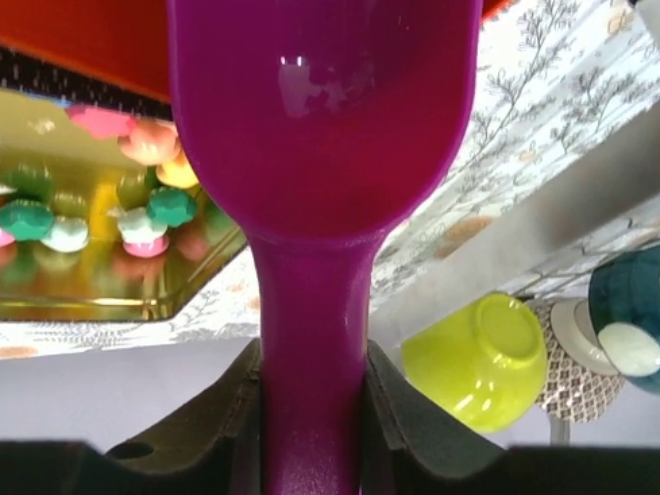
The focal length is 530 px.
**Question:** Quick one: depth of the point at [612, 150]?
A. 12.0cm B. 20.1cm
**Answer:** B.

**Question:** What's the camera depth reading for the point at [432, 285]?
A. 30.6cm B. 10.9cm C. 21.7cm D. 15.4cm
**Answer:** A.

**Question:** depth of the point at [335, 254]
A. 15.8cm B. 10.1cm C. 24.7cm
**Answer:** B.

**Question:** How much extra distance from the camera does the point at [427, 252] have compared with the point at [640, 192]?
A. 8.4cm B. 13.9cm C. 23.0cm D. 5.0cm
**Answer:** C.

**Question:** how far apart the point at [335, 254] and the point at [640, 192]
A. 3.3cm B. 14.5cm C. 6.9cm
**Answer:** B.

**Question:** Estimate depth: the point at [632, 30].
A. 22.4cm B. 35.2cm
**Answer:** A.

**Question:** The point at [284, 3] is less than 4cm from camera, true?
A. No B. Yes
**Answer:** A.

